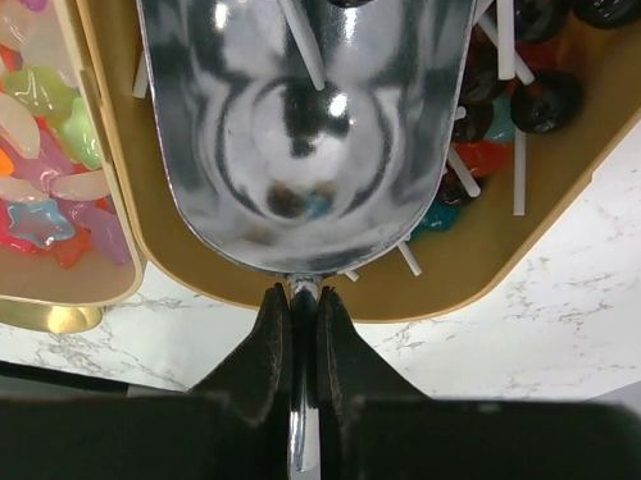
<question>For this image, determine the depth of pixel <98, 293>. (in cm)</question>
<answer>17.1 cm</answer>
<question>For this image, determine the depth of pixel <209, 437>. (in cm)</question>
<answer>3.6 cm</answer>
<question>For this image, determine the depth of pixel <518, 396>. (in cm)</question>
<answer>35.0 cm</answer>
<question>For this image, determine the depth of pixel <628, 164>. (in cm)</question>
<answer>16.0 cm</answer>
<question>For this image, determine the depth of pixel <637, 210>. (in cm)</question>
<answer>17.8 cm</answer>
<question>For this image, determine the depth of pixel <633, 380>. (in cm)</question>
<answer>31.2 cm</answer>
